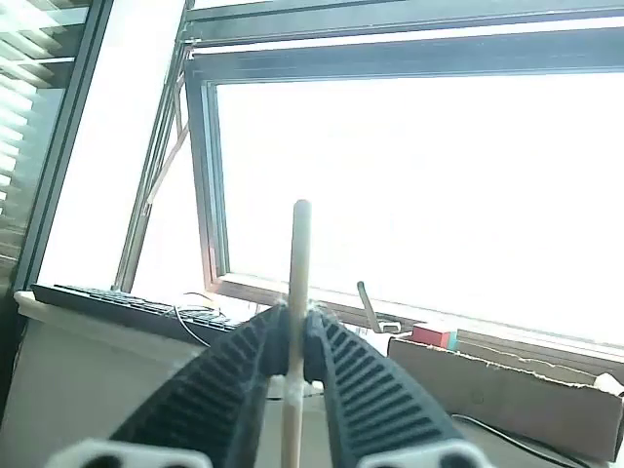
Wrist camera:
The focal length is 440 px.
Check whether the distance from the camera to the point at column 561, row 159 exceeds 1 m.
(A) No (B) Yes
A
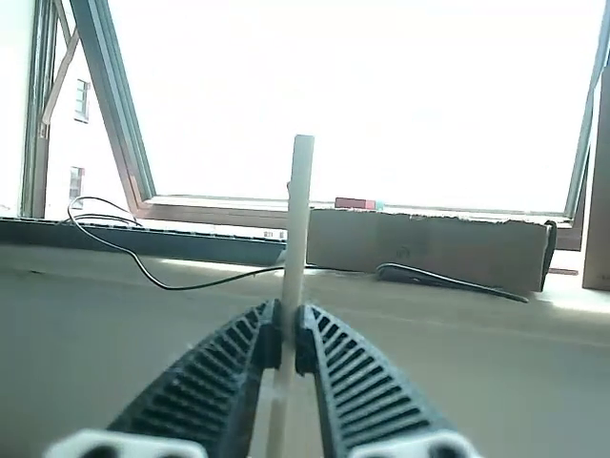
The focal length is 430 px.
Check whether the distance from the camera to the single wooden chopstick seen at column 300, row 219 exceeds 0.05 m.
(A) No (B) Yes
B
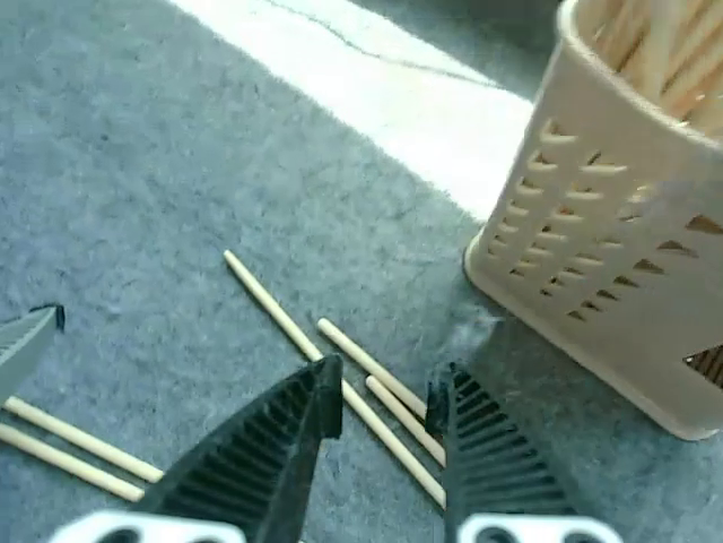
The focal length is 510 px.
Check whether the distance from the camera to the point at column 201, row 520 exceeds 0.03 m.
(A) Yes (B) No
A
